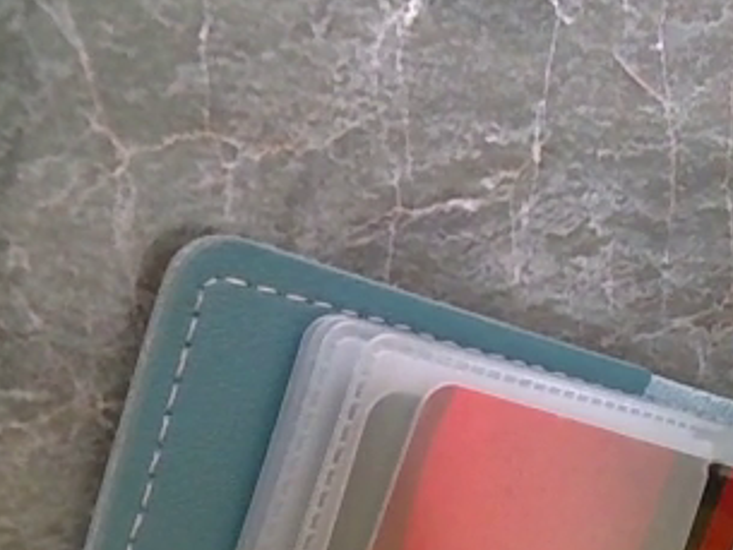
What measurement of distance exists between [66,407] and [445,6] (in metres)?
0.050

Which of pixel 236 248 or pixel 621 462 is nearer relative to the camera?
pixel 236 248

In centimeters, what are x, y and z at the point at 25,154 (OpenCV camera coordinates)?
(-2.7, -0.9, 7.6)

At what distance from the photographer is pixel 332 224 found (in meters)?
0.090

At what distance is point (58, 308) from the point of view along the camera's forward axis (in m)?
0.079

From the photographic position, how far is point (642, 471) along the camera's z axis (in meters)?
0.111

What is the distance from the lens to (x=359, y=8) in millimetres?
88

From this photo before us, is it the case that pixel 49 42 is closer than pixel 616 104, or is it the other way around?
pixel 49 42

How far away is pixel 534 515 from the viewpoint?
0.104m

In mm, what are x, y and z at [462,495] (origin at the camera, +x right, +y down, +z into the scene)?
(10, 24, 99)

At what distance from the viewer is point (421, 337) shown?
95 mm

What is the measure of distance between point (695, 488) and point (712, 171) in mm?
39

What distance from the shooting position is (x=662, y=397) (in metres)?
0.114

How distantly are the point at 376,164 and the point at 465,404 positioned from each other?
1.04 inches

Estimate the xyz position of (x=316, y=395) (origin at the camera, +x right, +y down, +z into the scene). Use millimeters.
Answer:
(-5, 12, 90)

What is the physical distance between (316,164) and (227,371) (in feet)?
0.067

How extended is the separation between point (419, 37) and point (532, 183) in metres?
0.020

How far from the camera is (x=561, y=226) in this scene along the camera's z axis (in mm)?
103

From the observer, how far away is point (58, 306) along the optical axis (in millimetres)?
79

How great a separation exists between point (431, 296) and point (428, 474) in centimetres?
1.8

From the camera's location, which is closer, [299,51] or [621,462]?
[299,51]
